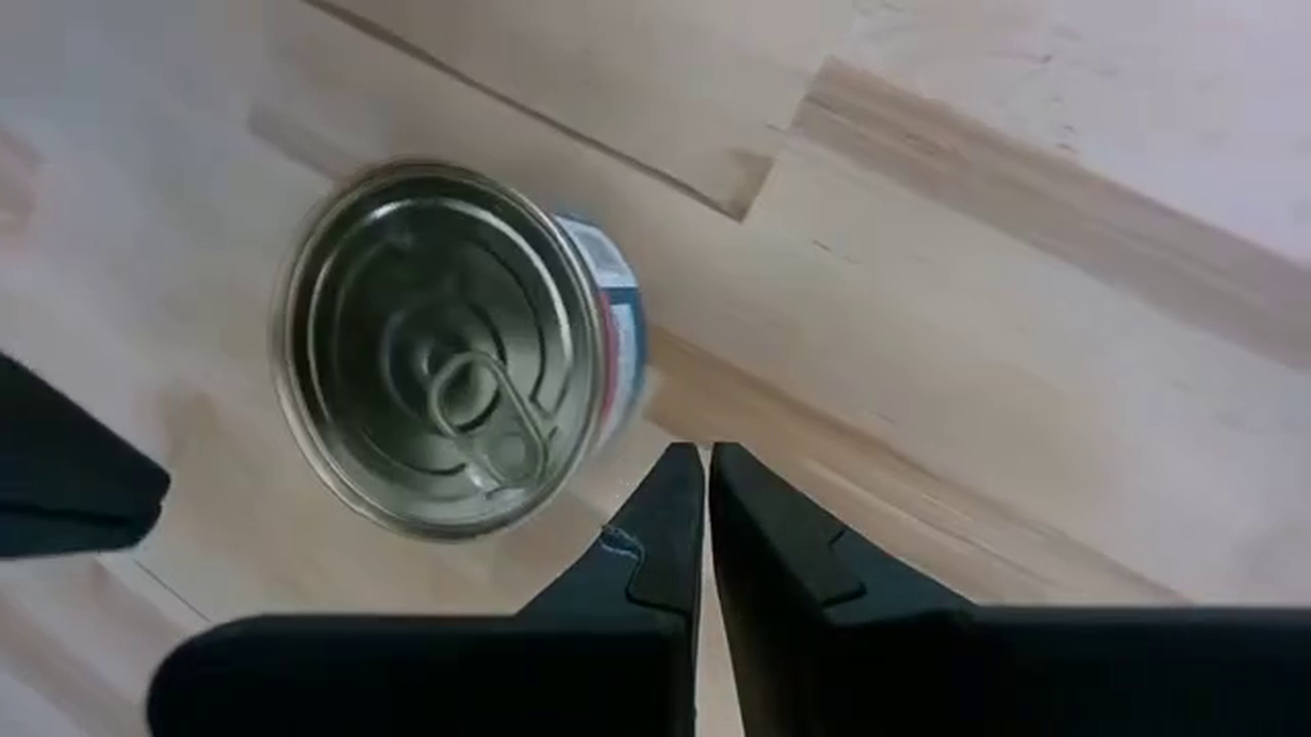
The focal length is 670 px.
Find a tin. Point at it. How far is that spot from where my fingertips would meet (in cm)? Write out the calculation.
Where the fingertips would meet: pixel (716, 476), depth ≈ 10.9 cm
Tin: pixel (455, 351), depth ≈ 13.8 cm
Forward = object depth − fingertip depth = 13.8 − 10.9 = 2.9 cm
Right of the fingertips ≈ -5.1 cm
Down from the fingertips ≈ -2.1 cm
Distance = √(forward² + right² + down²) = √(2.9² + (-5.1)² + (-2.1)²) = 6.2 cm
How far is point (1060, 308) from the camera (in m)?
0.147
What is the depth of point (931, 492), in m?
0.160
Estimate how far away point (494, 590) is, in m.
0.202
